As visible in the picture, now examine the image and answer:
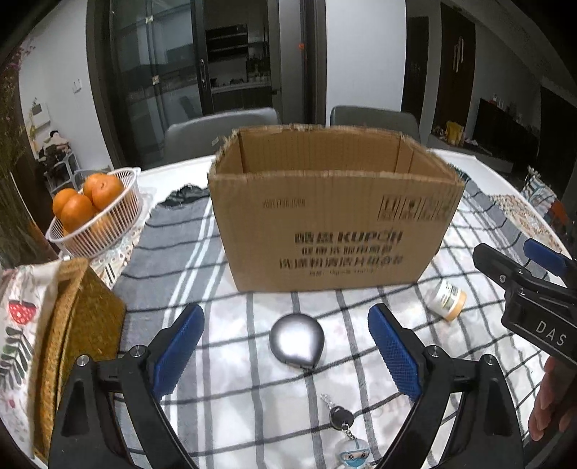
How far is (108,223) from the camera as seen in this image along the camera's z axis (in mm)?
302

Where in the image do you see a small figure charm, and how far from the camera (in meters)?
(343, 424), 0.146 meters

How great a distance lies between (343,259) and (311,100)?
1.450 m

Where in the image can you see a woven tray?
[79,325]

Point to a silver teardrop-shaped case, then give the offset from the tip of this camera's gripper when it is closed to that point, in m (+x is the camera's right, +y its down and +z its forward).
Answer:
(298, 339), offset (0.011, 0.052, 0.060)

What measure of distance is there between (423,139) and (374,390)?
312.9 cm

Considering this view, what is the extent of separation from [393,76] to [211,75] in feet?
9.072

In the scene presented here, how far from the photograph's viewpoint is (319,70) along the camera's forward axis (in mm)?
1030

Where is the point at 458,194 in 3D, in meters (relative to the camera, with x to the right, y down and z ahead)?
(0.157, -0.046, 0.154)

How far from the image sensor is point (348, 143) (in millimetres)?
264

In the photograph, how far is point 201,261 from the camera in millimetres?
295

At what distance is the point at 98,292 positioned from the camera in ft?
0.606

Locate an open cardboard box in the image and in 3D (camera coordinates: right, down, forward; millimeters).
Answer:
(332, 217), at (37, -23, 175)

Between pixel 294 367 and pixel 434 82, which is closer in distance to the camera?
pixel 294 367

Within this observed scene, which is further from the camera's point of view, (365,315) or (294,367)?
(365,315)

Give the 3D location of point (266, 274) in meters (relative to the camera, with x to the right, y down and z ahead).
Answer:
(-0.020, 0.029, 0.227)

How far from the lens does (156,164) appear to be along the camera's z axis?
1.406m

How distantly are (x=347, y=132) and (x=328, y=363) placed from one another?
0.894 ft

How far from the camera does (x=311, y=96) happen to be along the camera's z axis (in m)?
1.235

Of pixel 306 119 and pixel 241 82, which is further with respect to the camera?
pixel 241 82

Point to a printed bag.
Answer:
[18,325]

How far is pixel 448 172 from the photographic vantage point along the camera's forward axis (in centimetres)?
17.4
